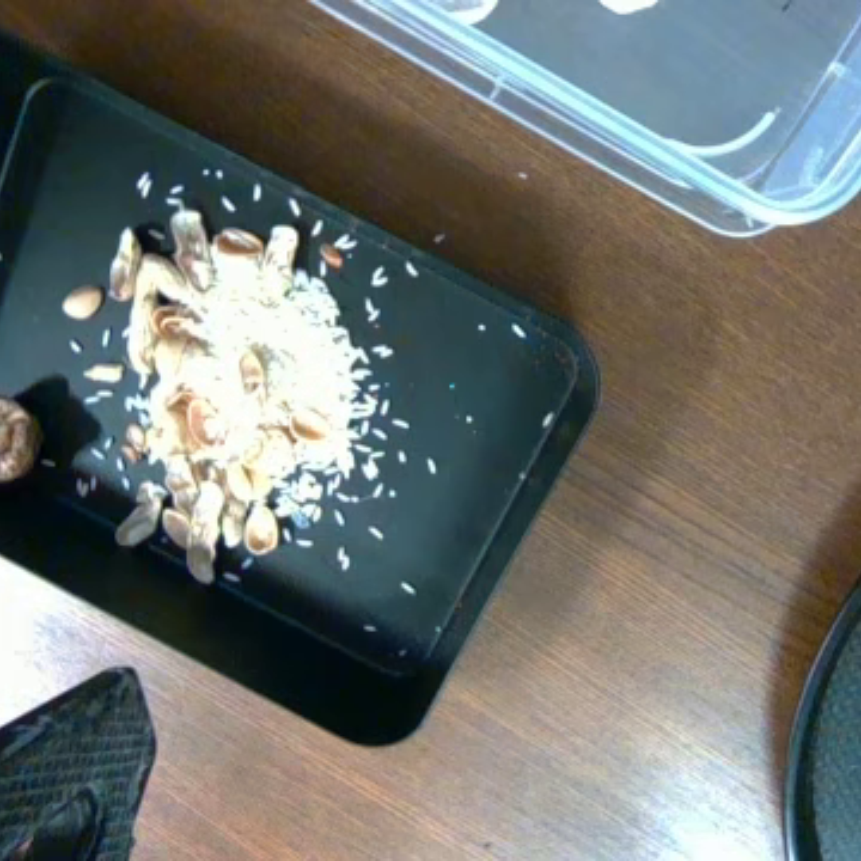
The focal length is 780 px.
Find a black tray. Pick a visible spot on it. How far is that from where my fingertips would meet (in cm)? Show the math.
Where the fingertips would meet: at (526, 708), depth ~ 9.5 cm
Black tray: at (29, 147), depth ~ 30.8 cm
Forward = object depth - fingertip depth = 30.8 - 9.5 = 21.3 cm
Right of the fingertips ~ -20.1 cm
Down from the fingertips ~ -14.9 cm
Distance = sqrt(forward**2 + right**2 + down**2) = sqrt(21.3**2 + (-20.1)**2 + (-14.9)**2) = 32.9 cm
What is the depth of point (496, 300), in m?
0.302
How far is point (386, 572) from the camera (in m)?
0.333
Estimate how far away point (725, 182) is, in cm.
28.4
